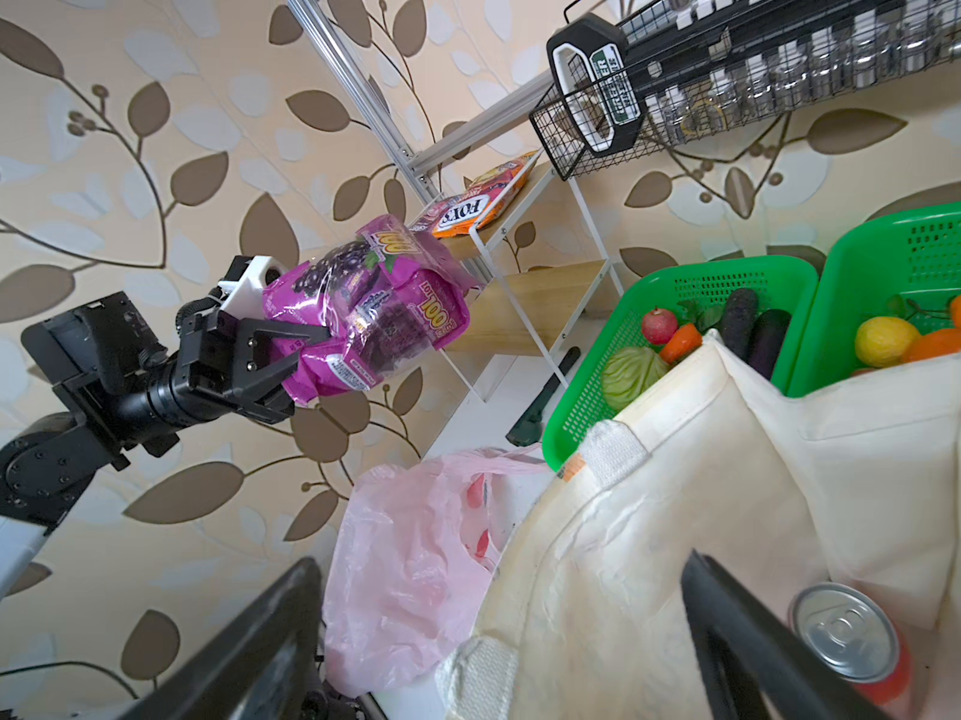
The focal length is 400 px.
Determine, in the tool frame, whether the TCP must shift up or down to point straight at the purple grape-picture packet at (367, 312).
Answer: down
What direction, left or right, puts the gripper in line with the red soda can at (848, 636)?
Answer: right
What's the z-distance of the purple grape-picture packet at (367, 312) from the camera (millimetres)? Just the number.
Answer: 305
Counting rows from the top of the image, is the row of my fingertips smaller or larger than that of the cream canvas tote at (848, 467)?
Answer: larger
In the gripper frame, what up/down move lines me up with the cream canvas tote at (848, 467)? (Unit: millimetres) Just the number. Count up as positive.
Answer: -64
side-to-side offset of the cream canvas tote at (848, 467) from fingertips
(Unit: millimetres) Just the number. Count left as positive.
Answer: -189
